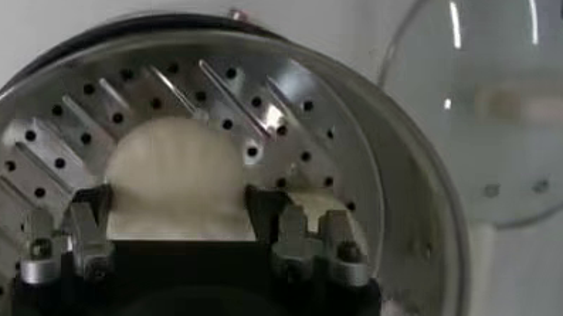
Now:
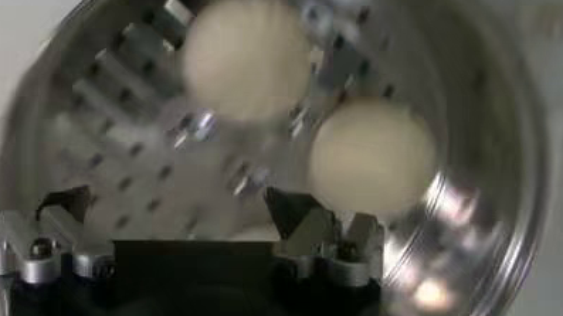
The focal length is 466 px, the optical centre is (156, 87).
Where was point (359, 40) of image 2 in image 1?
[302, 130]
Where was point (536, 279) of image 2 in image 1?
out of view
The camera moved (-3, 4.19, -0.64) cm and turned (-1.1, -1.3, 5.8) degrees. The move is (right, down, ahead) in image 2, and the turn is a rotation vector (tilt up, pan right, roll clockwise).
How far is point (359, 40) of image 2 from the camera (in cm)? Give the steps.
In image 1: (302, 130)
Lens distortion: small
Corrected for the turn = (302, 130) rotated by (1.1, 1.3, -5.8) degrees = (317, 106)
Disparity in y = 106 - 40 = 66 px
Pixels from centre = 106 - 87 = 19 px
Depth = (focal length · move down - pixels from centre · move ahead) / disparity = (466 · 4.19 - 19 · (-0.64)) / 66 = (1952.54 - (-12.16)) / 66 = 1964.7 / 66 = 29.8 cm
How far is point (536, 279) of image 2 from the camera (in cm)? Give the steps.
In image 1: out of view, so can't triangulate
Estimated depth ≈ 52.3 cm
